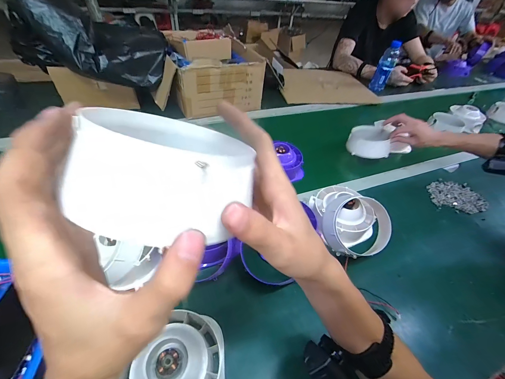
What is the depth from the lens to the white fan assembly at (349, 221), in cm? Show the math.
Opposite edges: (316, 220), (391, 221)
Actual span parallel to the image plane ≈ 16.1 cm
Apparent span = sqrt((391 - 316)^2 + (221 - 220)^2) = 75 px
Focal length ≈ 230 px
Depth = focal length * actual span / apparent span = 230 * 16.1 / 75 = 49.4 cm
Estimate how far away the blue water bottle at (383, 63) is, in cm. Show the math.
Opposite edges: (399, 40), (373, 92)
Actual span parallel to the image plane ≈ 27.3 cm
Apparent span = sqrt((399 - 373)^2 + (92 - 40)^2) = 58 px
Depth = focal length * actual span / apparent span = 230 * 27.3 / 58 = 108.3 cm
